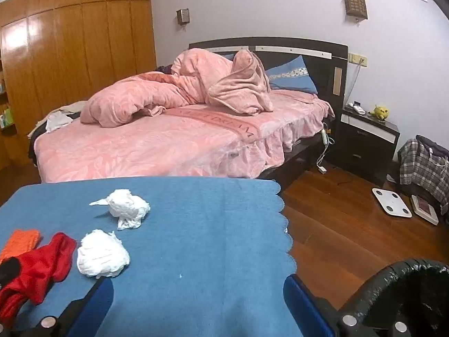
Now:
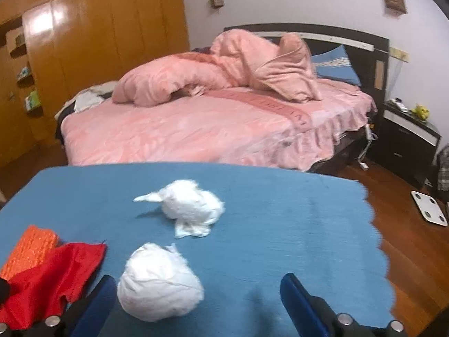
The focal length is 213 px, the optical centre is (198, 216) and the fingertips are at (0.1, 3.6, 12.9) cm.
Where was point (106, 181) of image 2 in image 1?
[72, 194]
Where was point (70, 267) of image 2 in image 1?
[56, 253]
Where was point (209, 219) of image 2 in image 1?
[138, 214]
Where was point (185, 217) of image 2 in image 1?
[122, 214]
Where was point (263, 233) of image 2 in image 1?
[179, 223]
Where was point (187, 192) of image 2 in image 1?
[123, 196]
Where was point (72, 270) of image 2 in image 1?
[57, 256]
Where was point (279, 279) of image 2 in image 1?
[185, 252]
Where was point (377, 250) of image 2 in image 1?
[281, 232]
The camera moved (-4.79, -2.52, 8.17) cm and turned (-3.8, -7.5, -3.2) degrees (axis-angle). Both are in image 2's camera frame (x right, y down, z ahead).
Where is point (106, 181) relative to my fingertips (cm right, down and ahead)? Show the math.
In image 1: (72, 194)
Lens distortion: too large to triangulate
Depth ≈ 28.1 cm
Right of the camera ≈ -13.2 cm
Down from the camera ≈ -5.0 cm
From the fingertips = (right, down, depth) − fingertips = (-13.2, -5.0, 28.1) − (0.1, 3.6, 12.9) = (-13.3, -8.6, 15.2) cm
Between the fingers? no
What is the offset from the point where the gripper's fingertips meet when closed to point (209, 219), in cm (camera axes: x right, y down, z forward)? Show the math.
In image 1: (138, 214)
Lens distortion: small
Without the rotation = (138, 214) rotated by (3.8, 7.5, 3.2) degrees = (168, 198)
Shift in x = 168 − 209 = -41 px
Pixels from centre = 168 − 198 = -30 px
Depth = (focal length × move right − pixels from centre × move ahead) ÷ shift = (213 × (-4.79) − (-30) × 8.17) ÷ (-41) = (-1020.27 − (-245.1)) ÷ (-41) = -775.17 ÷ (-41) = 18.9 cm
Right of the camera = (x − centre x) × depth ÷ focal length = (209 − 198) × 18.9 ÷ 213 = 1.0 cm
Down from the camera = (y − centre y) × depth ÷ focal length = (219 − 216) × 18.9 ÷ 213 = 0.3 cm
From the fingertips = (right, down, depth) − fingertips = (1.0, 0.3, 18.9) − (0.1, 3.6, 12.9) = (0.9, -3.3, 6.0) cm
Between the fingers? no
